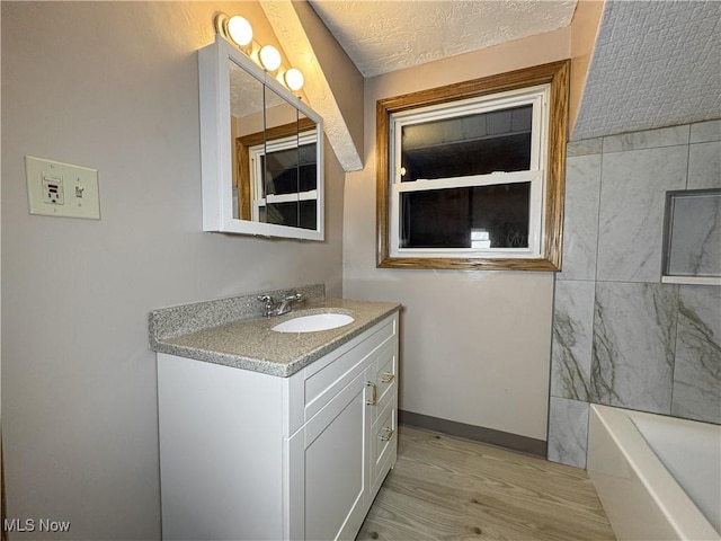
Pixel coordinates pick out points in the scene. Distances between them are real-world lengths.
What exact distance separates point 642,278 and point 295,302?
176cm

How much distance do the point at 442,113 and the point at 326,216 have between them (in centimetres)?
99

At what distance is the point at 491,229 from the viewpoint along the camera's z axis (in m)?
1.75

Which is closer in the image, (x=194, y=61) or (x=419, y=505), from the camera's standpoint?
(x=194, y=61)

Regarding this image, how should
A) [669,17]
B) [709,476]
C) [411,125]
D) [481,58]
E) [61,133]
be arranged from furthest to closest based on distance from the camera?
[411,125]
[481,58]
[709,476]
[669,17]
[61,133]

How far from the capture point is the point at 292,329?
1.38m

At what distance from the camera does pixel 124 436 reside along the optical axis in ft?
2.86

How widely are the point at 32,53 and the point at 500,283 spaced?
1966 mm

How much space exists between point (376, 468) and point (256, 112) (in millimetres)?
1636

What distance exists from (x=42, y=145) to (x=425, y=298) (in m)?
1.74

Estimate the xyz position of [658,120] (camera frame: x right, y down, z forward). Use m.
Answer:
(1.38, -0.69, 1.33)

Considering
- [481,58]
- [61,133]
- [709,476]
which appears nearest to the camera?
[61,133]

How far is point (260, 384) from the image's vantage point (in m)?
0.76

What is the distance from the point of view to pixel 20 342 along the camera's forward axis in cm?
67

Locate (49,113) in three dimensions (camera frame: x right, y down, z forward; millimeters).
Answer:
(-756, -381, 699)

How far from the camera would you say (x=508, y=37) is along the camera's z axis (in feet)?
5.11

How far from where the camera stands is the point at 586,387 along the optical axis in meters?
1.54

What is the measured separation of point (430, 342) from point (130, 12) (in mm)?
1957

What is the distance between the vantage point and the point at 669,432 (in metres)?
1.31

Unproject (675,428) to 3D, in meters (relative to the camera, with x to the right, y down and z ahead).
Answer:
(1.44, 0.72, 1.31)

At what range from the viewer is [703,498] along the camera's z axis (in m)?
1.18

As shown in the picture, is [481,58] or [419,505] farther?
[481,58]

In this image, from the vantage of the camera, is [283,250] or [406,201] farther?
[406,201]
